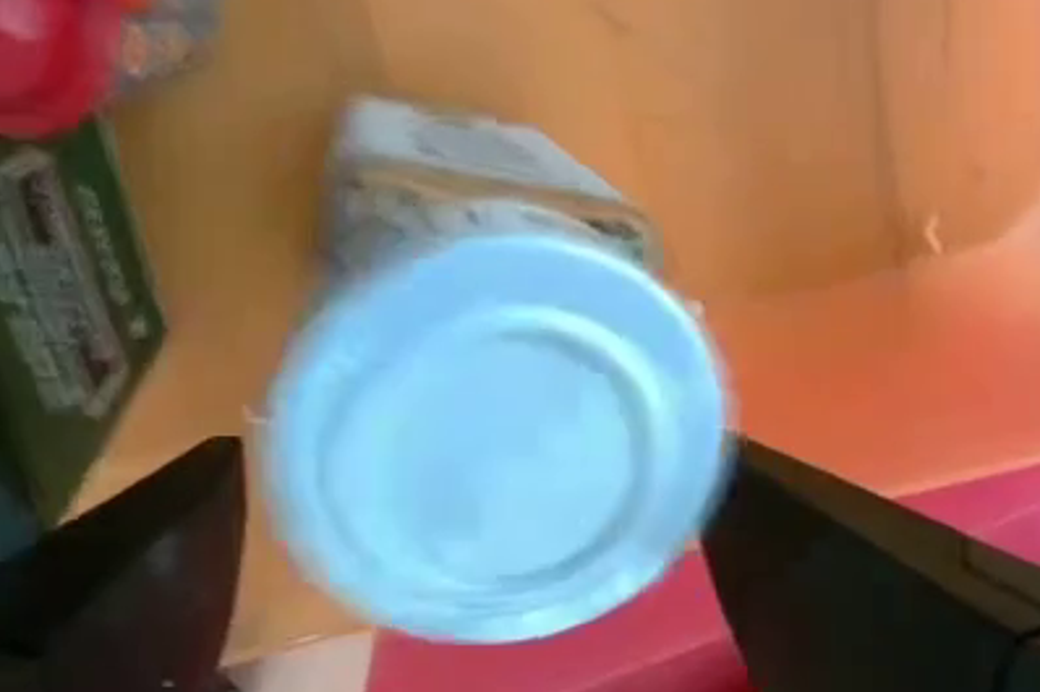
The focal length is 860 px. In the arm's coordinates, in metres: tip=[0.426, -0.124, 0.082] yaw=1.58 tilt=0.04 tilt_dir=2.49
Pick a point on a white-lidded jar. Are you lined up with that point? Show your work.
White-lidded jar: at (497, 442)
Where the gripper would land: (492, 481)
Error right in the picture: about -0.002 m
Error up in the picture: about 0.015 m
Picture right, in the arm's axes = (cos(yaw), sin(yaw)) = (cos(1.58), sin(1.58)) = (-0.009, 1.000)
Picture up, in the arm's axes = (-sin(yaw), cos(yaw)) = (-1.000, -0.009)
Move = error right * picture right + error up * picture up = -0.002 * (-0.009, 1.000) + 0.015 * (-1.000, -0.009) = (-0.015, -0.002) m
Target = tip + move = (0.426, -0.124) + (-0.015, -0.002) = (0.411, -0.126) m
Length of the move = sqrt((-0.015)^2 + (-0.002)^2) = 0.015 m
Lined up (within 0.02 m)? 0.015 < 0.02, so yes
